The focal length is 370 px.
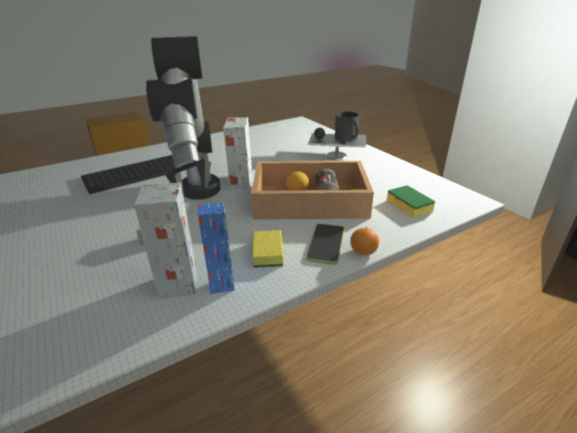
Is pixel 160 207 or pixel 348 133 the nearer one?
pixel 160 207

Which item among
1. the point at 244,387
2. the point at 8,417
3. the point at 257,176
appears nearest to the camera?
the point at 8,417

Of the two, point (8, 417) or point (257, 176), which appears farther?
point (257, 176)

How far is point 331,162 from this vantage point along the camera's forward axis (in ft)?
3.486

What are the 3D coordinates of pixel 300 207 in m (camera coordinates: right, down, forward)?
(0.030, -0.024, 0.924)

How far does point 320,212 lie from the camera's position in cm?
93.1

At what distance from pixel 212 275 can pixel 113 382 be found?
8.98 inches

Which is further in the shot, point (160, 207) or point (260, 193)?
point (260, 193)

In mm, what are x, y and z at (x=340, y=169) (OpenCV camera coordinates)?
(150, -137, 1073)

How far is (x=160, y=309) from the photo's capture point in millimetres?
679

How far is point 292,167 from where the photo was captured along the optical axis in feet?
3.513

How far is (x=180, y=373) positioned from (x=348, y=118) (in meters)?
1.016

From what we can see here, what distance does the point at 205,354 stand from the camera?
131.9 centimetres

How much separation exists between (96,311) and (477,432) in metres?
1.083

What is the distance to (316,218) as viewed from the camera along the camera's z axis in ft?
3.088

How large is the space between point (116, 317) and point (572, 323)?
1.604 metres

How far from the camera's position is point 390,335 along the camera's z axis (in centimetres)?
138.3

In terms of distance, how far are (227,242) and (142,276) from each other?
0.229 metres

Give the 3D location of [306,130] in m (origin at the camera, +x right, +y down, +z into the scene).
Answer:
(0.077, -0.360, 1.547)

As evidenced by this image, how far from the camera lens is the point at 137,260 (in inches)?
31.76

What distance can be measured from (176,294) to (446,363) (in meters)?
1.013

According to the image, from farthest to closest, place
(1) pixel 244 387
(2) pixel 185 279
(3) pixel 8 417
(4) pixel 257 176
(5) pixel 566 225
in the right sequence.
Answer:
(5) pixel 566 225
(1) pixel 244 387
(4) pixel 257 176
(2) pixel 185 279
(3) pixel 8 417

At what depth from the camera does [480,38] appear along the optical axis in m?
2.001
